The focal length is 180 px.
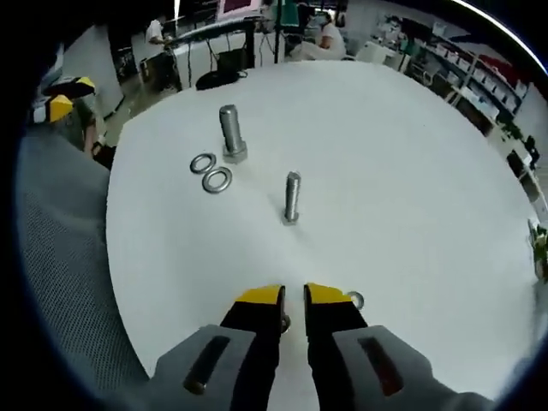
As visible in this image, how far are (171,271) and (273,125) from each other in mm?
235

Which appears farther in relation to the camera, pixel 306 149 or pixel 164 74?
pixel 164 74

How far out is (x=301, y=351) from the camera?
0.110 meters

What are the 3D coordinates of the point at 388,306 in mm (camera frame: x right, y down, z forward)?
(93, 93, 127)

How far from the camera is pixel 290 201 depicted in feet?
0.467

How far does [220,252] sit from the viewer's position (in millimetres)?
154

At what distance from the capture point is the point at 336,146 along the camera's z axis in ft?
0.765

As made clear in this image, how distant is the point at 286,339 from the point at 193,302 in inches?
3.35

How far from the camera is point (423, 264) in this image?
0.146 metres

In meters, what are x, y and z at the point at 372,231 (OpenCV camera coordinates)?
(0.088, 0.028, 0.168)

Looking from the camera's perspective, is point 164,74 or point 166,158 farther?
point 164,74

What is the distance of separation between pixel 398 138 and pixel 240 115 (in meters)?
0.279

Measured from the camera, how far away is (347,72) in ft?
1.519

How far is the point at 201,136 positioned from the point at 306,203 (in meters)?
0.192

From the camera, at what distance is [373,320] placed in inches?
4.77

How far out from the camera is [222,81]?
1.147 ft

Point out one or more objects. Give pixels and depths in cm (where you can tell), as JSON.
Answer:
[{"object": "table", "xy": [411, 171], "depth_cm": 21.7}, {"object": "stud", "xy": [292, 198], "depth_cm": 13.8}, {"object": "washer", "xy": [354, 300]}]
